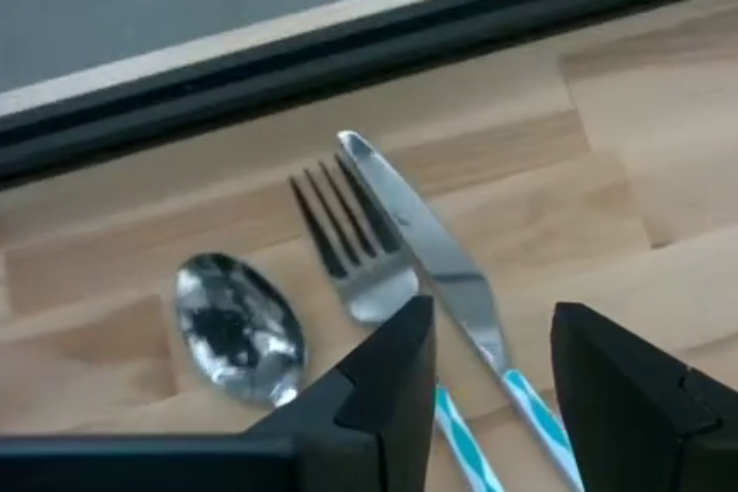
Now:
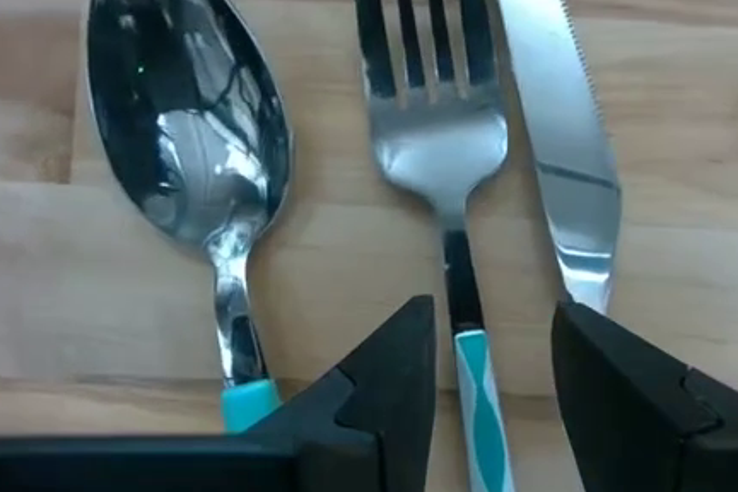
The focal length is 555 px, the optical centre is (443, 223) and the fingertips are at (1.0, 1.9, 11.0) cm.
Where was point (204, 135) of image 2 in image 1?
[255, 341]
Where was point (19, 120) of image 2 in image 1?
[137, 368]
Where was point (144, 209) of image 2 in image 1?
[229, 391]
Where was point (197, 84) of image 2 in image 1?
[243, 313]
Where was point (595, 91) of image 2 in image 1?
[452, 233]
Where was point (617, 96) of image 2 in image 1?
[464, 232]
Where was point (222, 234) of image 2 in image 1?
[278, 388]
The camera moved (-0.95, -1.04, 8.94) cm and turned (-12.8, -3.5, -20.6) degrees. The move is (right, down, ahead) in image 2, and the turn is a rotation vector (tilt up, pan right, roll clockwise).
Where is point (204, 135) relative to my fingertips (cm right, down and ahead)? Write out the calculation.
Same point in image 1: (255, 341)
Lens distortion: small
Without the rotation = (255, 341) rotated by (12.8, 3.5, 20.6) degrees = (286, 152)
Disparity in x = 286 - 204 = 82 px
Pixels from centre = 286 - 443 = -157 px
Depth = (focal length × move right - pixels from centre × move ahead) / disparity = (555 × (-0.95) - (-157) × 8.94) / 82 = (-527.25 - (-1403.58)) / 82 = 876.33 / 82 = 10.7 cm
Right of the camera = (x - centre x) × depth / focal length = (204 - 443) × 10.7 / 555 = -4.6 cm
Down from the camera = (y - centre y) × depth / focal length = (135 - 223) × 10.7 / 555 = -1.7 cm
Offset = (right, down, depth) - fingertips = (-4.6, -1.7, 10.7) - (1.0, 1.9, 11.0) = (-5.6, -3.6, -0.3) cm
If I closed now, would that point be between the fingertips? no
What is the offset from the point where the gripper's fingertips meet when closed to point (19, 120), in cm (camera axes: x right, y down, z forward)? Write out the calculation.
Same point in image 1: (137, 368)
Lens distortion: small
Without the rotation = (137, 368) rotated by (12.8, 3.5, 20.6) degrees = (174, 136)
Disparity in x = 174 - 19 = 155 px
Pixels from centre = 174 - 443 = -269 px
Depth = (focal length × move right - pixels from centre × move ahead) / disparity = (555 × (-0.95) - (-269) × 8.94) / 155 = (-527.25 - (-2404.86)) / 155 = 1877.61 / 155 = 12.1 cm
Right of the camera ≈ -9.4 cm
Down from the camera ≈ -2.3 cm
Offset = (right, down, depth) - fingertips = (-9.4, -2.3, 12.1) - (1.0, 1.9, 11.0) = (-10.4, -4.2, 1.1) cm
If I closed now, would that point be between the fingertips? no
